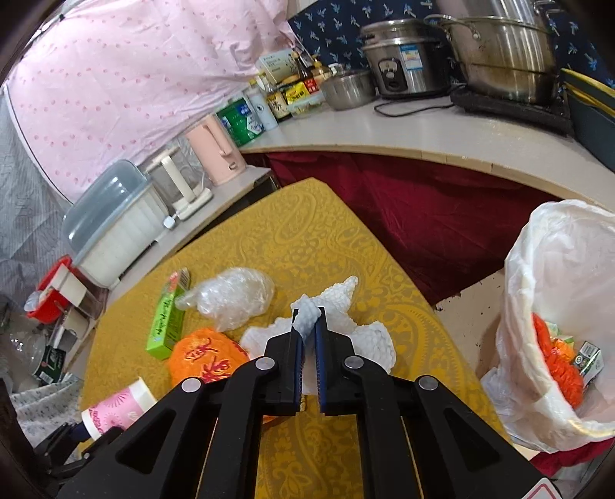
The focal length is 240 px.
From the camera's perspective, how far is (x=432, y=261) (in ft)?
2.013

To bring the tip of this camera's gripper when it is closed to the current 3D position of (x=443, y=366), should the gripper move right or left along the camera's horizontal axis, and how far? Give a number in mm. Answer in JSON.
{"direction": "right", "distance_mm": 99}

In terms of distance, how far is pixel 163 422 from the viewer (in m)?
0.046

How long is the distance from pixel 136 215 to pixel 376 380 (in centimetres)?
77.1

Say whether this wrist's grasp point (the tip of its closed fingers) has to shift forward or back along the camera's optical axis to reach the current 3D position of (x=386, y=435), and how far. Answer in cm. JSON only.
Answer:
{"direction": "back", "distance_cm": 8.5}

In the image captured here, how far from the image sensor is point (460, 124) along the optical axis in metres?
0.328

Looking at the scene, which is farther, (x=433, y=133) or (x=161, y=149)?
(x=161, y=149)

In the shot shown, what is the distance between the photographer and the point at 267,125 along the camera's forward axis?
0.853 meters

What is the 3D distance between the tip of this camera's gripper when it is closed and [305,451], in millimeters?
111

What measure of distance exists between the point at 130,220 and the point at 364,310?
71.6 cm

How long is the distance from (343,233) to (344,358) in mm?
223

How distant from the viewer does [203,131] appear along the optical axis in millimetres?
642

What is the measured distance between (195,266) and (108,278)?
50.4cm

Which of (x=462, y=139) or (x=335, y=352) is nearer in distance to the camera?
(x=335, y=352)

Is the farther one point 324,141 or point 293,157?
point 293,157

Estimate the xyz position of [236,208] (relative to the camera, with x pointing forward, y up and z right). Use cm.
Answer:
(66.5, 14.6, -21.2)

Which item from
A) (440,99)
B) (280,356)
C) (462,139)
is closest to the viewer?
(280,356)

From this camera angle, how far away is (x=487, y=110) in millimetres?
304

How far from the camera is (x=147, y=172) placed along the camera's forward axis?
618 millimetres

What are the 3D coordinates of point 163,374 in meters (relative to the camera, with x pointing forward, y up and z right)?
(0.244, -0.154, -0.193)

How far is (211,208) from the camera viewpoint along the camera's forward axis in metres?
0.659

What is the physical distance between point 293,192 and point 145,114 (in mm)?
748

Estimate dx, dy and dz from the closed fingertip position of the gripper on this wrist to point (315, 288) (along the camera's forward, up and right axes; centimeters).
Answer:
(12.1, 0.4, 0.6)

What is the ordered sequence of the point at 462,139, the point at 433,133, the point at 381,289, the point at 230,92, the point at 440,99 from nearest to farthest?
the point at 381,289
the point at 462,139
the point at 433,133
the point at 440,99
the point at 230,92

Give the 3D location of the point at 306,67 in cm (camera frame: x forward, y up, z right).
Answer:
(80.9, 84.7, -1.1)

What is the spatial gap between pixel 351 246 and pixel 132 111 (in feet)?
3.067

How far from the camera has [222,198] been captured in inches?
26.55
